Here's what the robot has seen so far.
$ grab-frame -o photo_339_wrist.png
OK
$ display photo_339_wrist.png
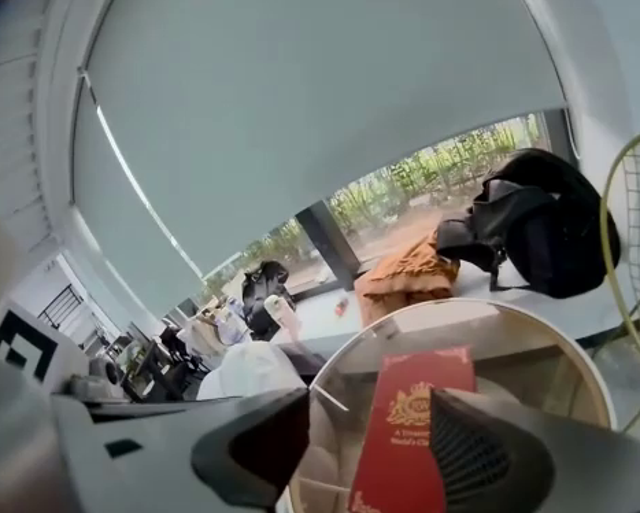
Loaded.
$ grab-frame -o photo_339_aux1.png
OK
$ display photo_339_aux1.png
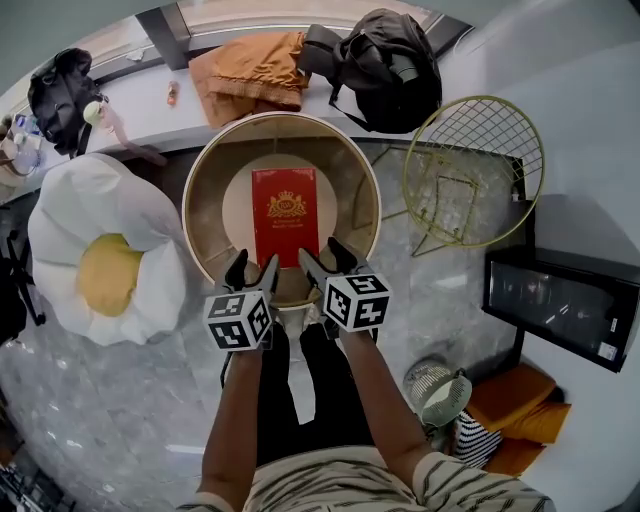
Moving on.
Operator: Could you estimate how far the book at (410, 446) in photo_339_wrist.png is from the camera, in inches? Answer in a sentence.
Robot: It's about 7.3 in away.
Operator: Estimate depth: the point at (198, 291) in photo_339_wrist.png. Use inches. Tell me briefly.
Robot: About 52.2 in.
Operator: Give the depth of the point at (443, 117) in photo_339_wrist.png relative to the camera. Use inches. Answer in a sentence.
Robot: The camera is 16.1 in from the point at (443, 117) in photo_339_wrist.png.
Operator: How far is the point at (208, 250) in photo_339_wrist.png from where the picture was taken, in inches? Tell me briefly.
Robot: Depth: 40.8 in.
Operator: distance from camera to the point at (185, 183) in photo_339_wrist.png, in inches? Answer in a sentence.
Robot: It's 33.9 in away.
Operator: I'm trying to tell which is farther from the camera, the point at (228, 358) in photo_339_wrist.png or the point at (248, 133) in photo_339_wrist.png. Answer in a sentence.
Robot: The point at (228, 358) in photo_339_wrist.png, it's more distant.
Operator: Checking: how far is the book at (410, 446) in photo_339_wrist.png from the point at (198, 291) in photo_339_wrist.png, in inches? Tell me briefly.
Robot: Straight line: 58.1 in.
